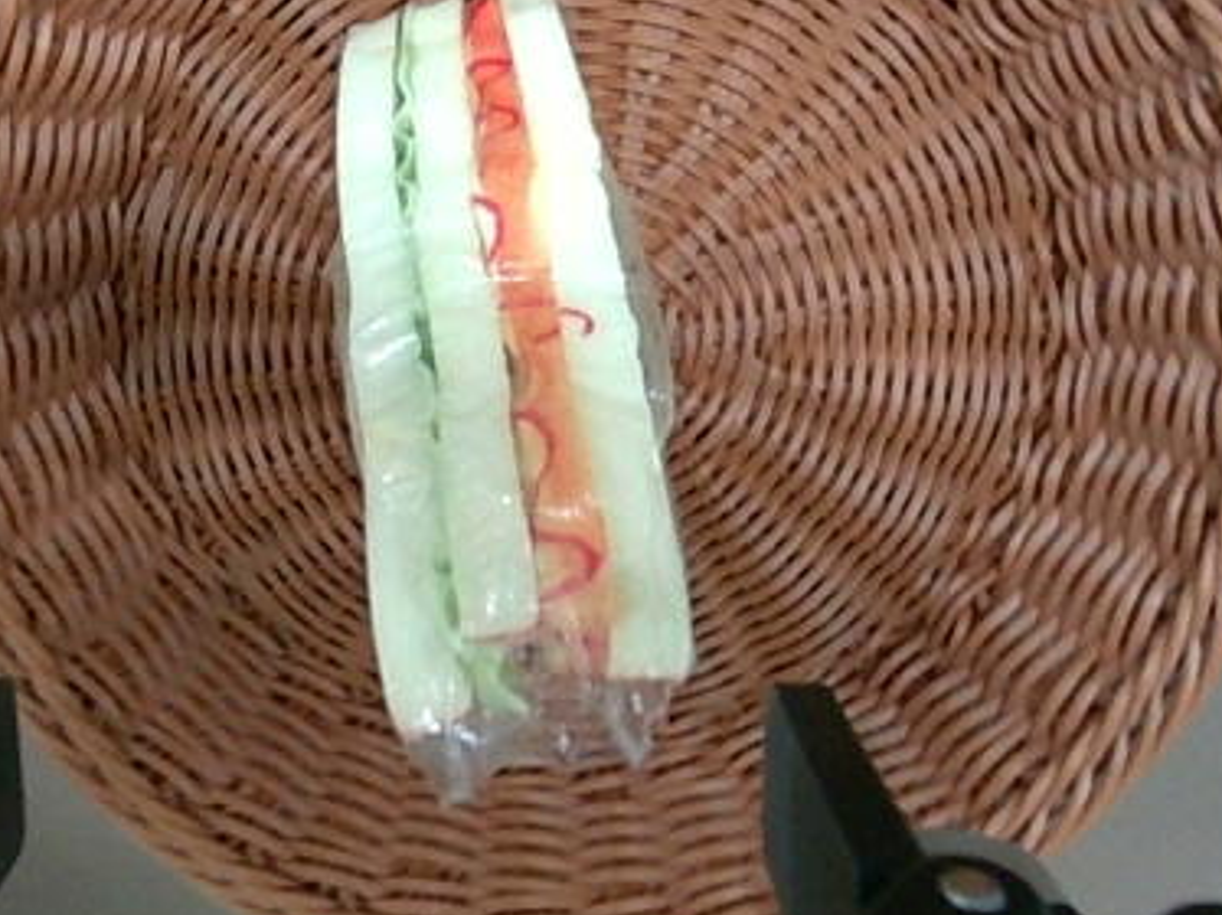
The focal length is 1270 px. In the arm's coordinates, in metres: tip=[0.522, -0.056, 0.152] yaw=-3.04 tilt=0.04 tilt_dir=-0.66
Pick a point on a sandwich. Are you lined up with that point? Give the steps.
Sandwich: at (511, 423)
Going straight down, the gripper lands at: (419, 623)
Gap right in the picture ≈ 0.014 m
Gap up in the picture ≈ 0.027 m
Picture right, in the arm's axes = (cos(yaw), sin(yaw)) = (cos(-3.04), sin(-3.04)) = (-0.995, -0.101)
Picture up, in the arm's axes = (-sin(yaw), cos(yaw)) = (0.101, -0.995)
Move = gap right · picture right + gap up · picture up = 0.014 · (-0.995, -0.101) + 0.027 · (0.101, -0.995) = (-0.011, -0.028) m
Target = tip + move = (0.522, -0.056) + (-0.011, -0.028) = (0.511, -0.084) m
Length of the move = √((-0.011)² + (-0.028)²) = 0.030 m
Lined up (within 0.02 m)? 0.030 ≥ 0.02, so no
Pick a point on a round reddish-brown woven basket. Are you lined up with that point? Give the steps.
Round reddish-brown woven basket: at (978, 151)
Going straight down, the gripper lands at: (419, 623)
Gap right in the picture ≈ 0.118 m
Gap up in the picture ≈ 0.067 m
Picture right, in the arm's axes = (cos(yaw), sin(yaw)) = (cos(-3.04), sin(-3.04)) = (-0.995, -0.101)
Picture up, in the arm's axes = (-sin(yaw), cos(yaw)) = (0.101, -0.995)
Move = gap right · picture right + gap up · picture up = 0.118 · (-0.995, -0.101) + 0.067 · (0.101, -0.995) = (-0.111, -0.079) m
Target = tip + move = (0.522, -0.056) + (-0.111, -0.079) = (0.411, -0.135) m
Length of the move = √((-0.111)² + (-0.079)²) = 0.136 m
Lined up (within 0.02 m)? 0.136 ≥ 0.02, so no
